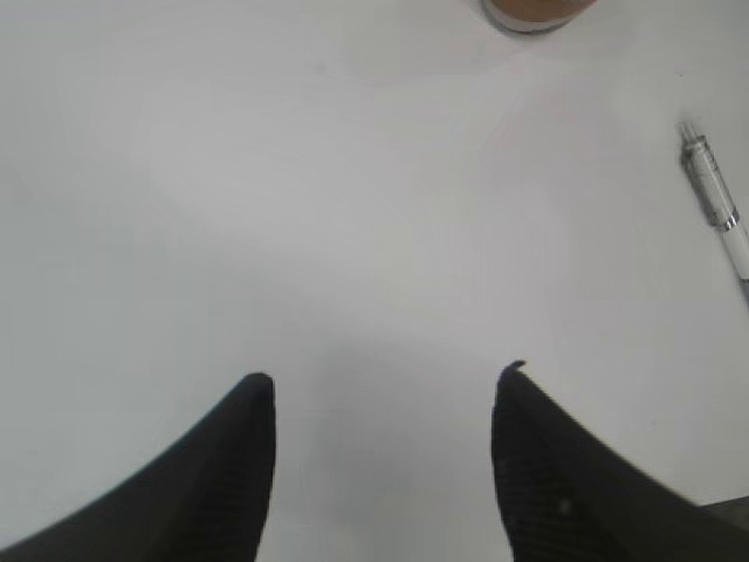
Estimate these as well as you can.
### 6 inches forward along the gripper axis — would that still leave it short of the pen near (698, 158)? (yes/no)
yes

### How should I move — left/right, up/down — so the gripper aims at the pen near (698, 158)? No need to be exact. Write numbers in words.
seven inches to the right, zero inches up

